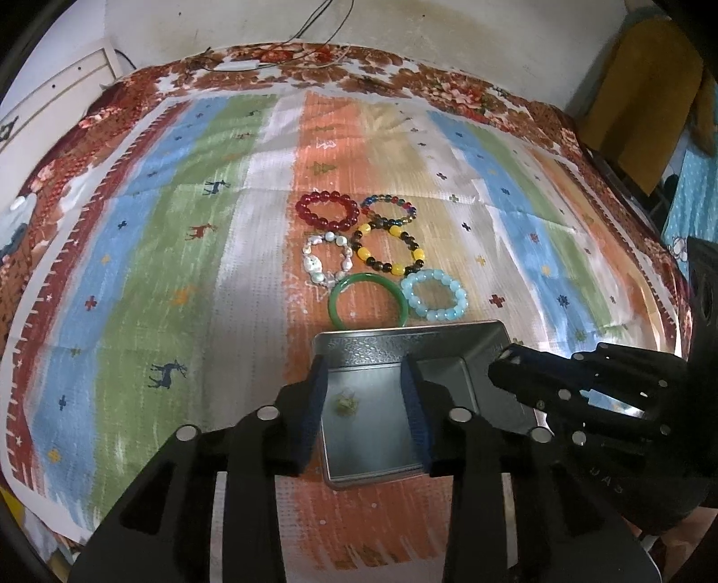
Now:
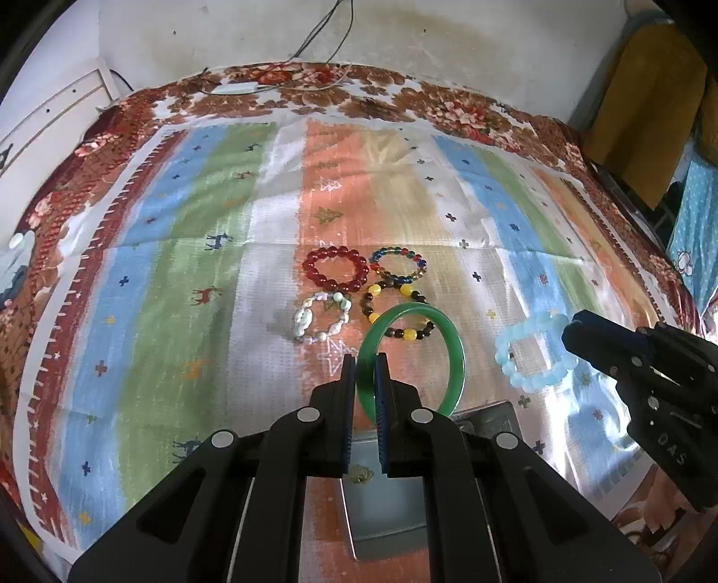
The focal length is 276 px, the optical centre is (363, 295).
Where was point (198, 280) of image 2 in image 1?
[194, 220]
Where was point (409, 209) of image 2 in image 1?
[401, 167]
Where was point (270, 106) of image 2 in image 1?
[270, 81]
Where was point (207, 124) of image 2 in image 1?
[210, 96]
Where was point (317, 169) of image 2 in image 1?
[314, 132]
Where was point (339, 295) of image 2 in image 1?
[330, 234]
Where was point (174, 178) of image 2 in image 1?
[177, 139]
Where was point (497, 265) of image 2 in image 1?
[487, 219]
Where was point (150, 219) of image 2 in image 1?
[151, 173]
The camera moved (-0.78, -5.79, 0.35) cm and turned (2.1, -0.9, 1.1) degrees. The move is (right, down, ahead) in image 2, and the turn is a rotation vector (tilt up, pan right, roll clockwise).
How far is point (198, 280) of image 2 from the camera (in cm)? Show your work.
Same point in image 1: (194, 220)
Lens distortion: too large to triangulate
Depth: about 26.8 cm
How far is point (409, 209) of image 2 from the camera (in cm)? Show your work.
Same point in image 1: (401, 167)
Lens distortion: too large to triangulate
Depth: about 39.9 cm
